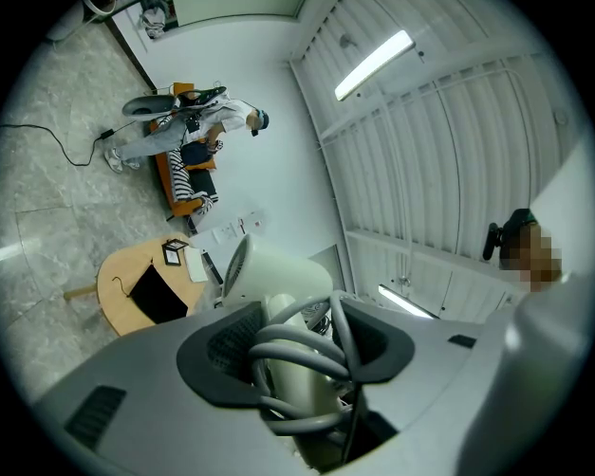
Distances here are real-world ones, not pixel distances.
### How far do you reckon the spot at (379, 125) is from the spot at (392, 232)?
153 cm

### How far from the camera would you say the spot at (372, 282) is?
289 cm

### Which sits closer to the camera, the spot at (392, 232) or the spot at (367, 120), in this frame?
The spot at (367, 120)

